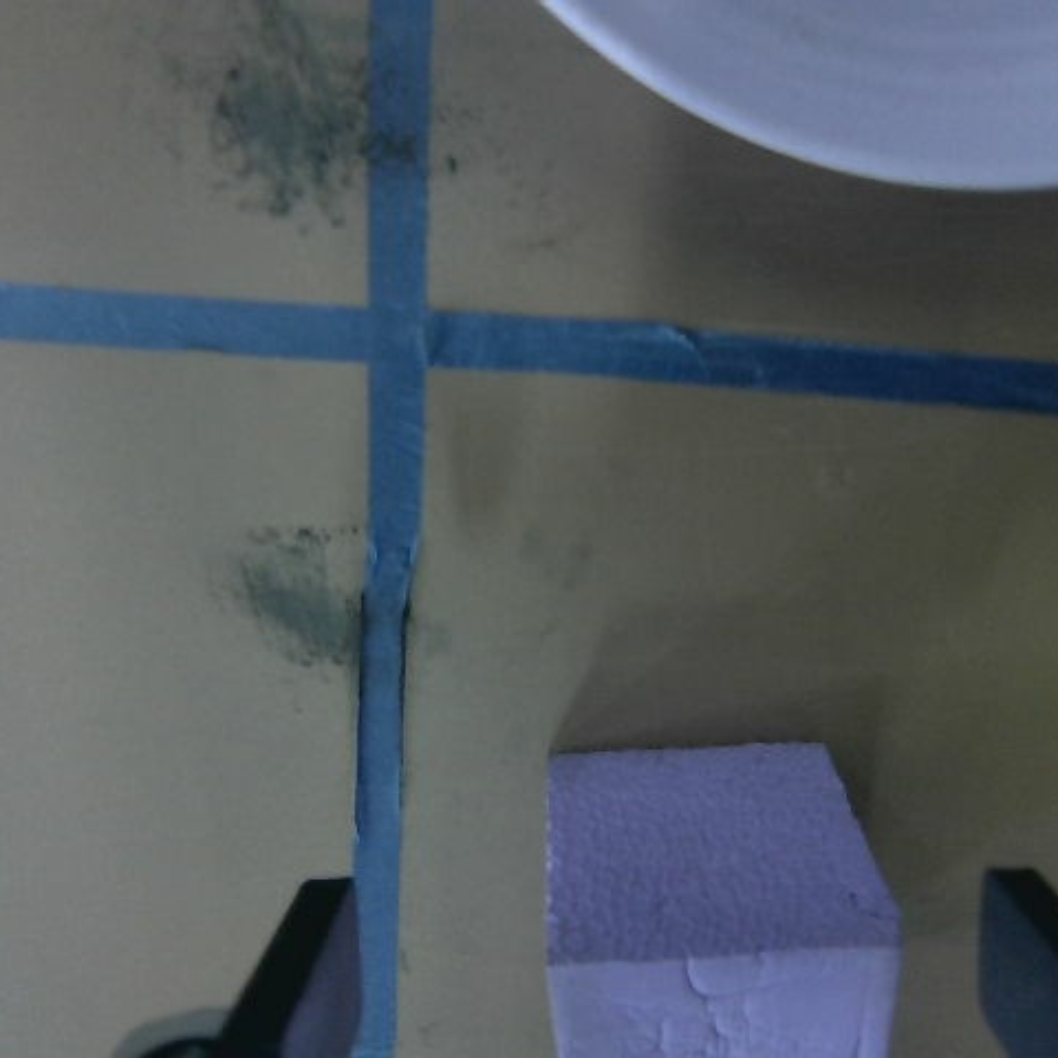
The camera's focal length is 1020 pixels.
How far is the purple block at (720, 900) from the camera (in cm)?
16.9
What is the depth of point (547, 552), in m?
0.198
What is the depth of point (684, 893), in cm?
17.3
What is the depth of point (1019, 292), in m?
0.181
